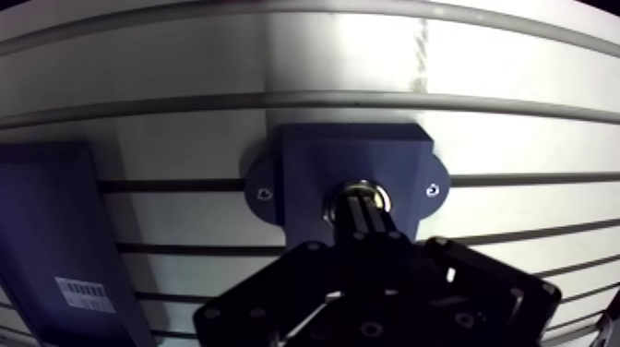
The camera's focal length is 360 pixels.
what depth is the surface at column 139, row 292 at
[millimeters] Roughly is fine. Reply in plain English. Around 253 millimetres.
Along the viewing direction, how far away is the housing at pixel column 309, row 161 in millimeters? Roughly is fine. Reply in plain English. 170 millimetres, roughly.
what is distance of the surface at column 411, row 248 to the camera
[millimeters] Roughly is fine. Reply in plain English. Around 126 millimetres.
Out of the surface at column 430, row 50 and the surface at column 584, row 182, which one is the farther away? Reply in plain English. I think the surface at column 584, row 182.
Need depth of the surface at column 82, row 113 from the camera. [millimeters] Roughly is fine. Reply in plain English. 184 millimetres, roughly.
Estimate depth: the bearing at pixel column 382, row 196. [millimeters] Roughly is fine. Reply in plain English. Estimated at 175 millimetres.
